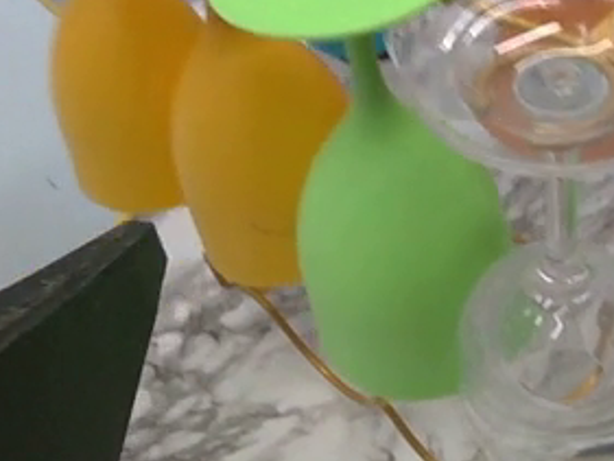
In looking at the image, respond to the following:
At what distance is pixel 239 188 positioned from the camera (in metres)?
0.334

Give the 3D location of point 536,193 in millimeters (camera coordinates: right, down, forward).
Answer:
(161, -25, 588)

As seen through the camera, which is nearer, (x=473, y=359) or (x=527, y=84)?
(x=527, y=84)

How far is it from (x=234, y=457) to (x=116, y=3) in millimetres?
282

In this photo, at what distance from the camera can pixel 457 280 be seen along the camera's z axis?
28.5 centimetres

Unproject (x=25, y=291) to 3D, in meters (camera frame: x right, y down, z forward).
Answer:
(-0.035, 0.007, 0.116)

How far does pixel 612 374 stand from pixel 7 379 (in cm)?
19.4

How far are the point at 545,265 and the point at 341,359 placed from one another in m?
0.099

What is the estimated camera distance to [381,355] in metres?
0.306

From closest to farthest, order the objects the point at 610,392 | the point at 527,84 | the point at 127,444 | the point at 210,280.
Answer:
the point at 527,84 < the point at 610,392 < the point at 127,444 < the point at 210,280

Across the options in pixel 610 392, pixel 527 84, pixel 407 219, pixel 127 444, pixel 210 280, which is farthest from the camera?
pixel 210 280

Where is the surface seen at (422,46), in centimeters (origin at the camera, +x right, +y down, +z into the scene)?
(2.8, -4.4, 20.2)

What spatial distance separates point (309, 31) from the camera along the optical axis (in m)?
0.211

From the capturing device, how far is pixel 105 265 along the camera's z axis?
0.130 meters

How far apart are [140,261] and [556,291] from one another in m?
0.146

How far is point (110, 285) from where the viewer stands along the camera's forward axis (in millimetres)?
132

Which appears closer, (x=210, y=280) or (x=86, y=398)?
(x=86, y=398)

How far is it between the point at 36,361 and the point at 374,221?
17.6 cm

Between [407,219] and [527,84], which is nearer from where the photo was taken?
[527,84]

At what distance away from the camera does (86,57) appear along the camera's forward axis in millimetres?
372

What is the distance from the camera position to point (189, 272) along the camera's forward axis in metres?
0.622

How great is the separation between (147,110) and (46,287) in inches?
10.59

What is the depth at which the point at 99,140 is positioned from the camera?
0.392 metres
